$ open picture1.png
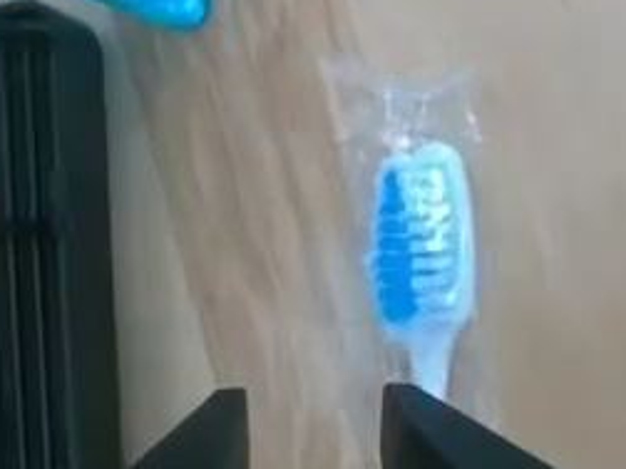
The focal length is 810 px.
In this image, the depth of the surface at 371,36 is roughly 14.6 cm.
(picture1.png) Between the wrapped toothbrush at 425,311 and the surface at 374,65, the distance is 4.4 cm.
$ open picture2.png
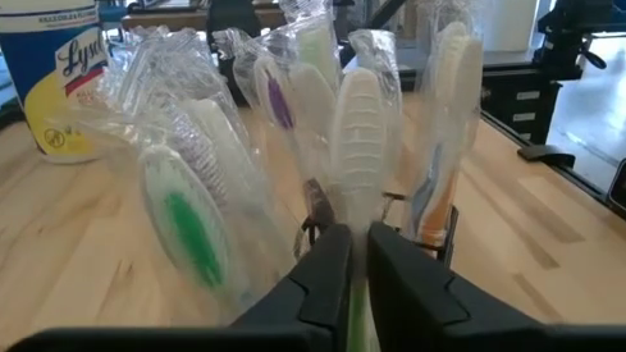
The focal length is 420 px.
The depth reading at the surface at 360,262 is 10.2 cm.
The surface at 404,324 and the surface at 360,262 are 3.0 cm apart.
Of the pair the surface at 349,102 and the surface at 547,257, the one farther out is the surface at 547,257.
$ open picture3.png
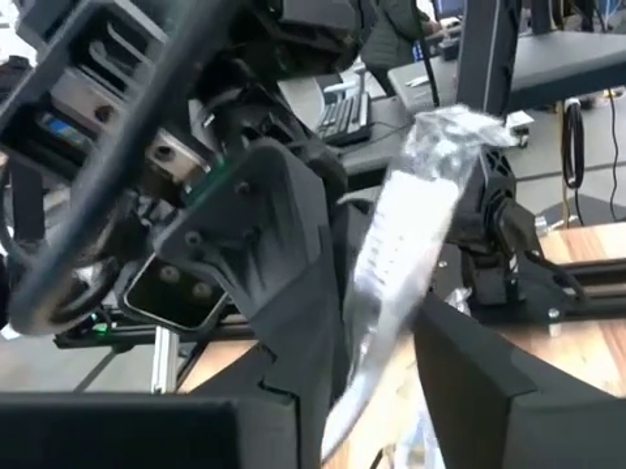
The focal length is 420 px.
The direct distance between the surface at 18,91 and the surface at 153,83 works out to 7.7 cm.
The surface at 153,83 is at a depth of 7.1 cm.
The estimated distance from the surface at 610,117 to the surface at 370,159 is 309.4 cm.
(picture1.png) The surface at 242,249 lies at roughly 15.6 cm from the camera.
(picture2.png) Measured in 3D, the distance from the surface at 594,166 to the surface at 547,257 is 235.3 cm.
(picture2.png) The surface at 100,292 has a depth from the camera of 32.1 cm.
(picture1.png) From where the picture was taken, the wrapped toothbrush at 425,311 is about 14.0 cm away.
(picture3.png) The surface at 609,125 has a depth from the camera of 286.7 cm.
